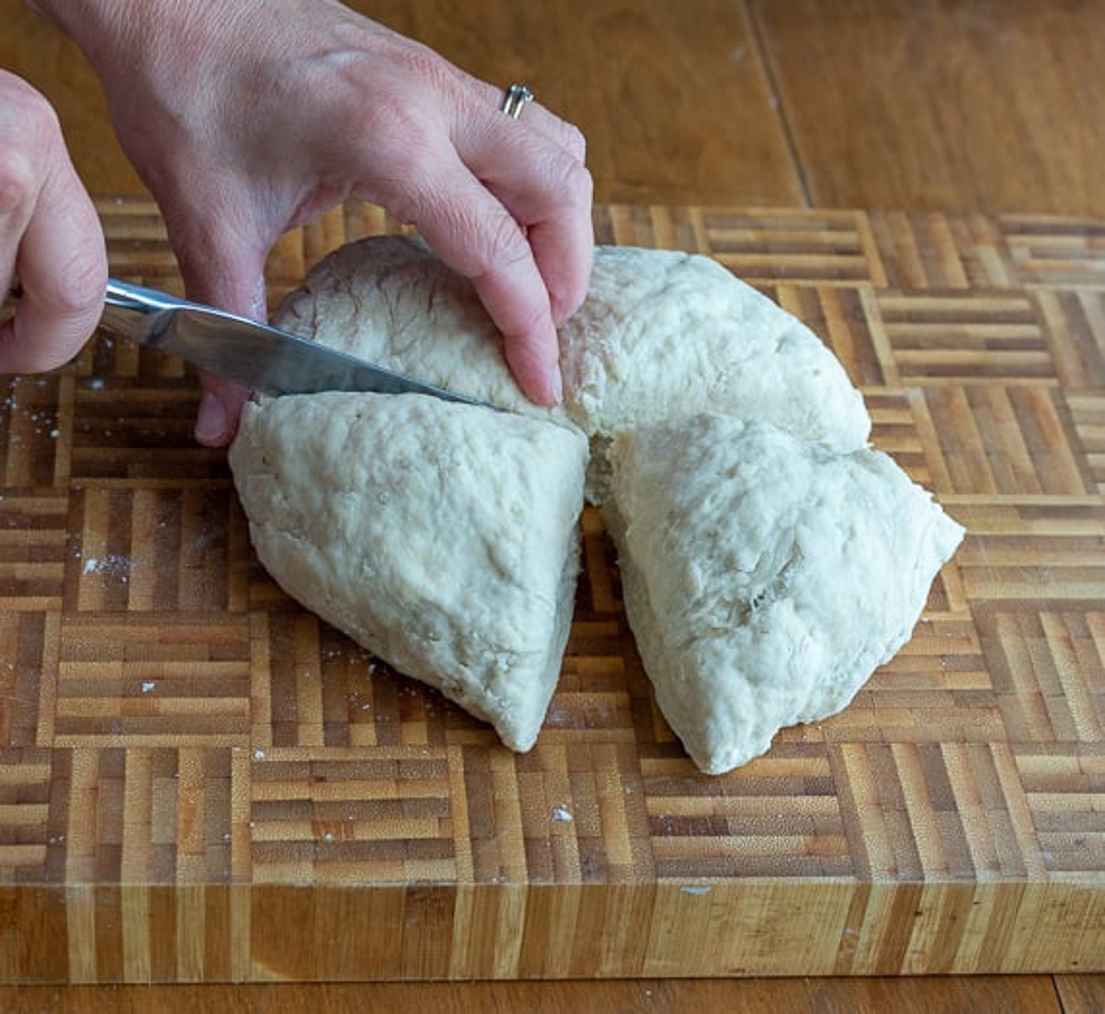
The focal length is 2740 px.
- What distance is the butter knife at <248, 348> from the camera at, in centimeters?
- Approximately 77 cm.
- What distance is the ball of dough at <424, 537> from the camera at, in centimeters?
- Approximately 74 cm.
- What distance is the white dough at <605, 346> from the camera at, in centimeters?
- Approximately 79 cm.
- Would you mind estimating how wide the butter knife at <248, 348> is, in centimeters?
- My estimate is 2 cm.
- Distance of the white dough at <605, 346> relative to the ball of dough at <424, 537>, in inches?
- Somewhere around 4 in.
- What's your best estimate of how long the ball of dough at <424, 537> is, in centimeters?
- Roughly 11 cm at its longest.
